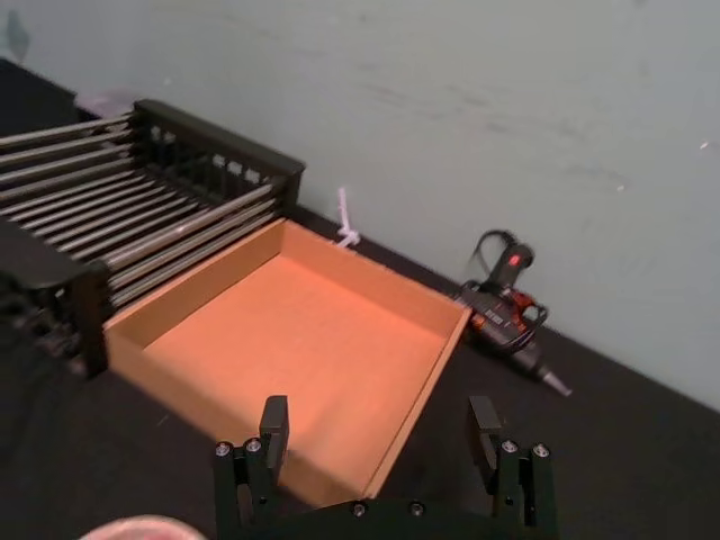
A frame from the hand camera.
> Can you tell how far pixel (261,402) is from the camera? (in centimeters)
30.7 cm.
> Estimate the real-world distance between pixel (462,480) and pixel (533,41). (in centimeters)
34.7 cm.
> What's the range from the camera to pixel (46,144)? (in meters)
0.423 m.
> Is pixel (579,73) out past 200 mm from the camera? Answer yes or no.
Yes.
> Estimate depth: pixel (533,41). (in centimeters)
36.3 cm.
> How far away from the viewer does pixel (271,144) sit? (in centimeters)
54.4 cm.
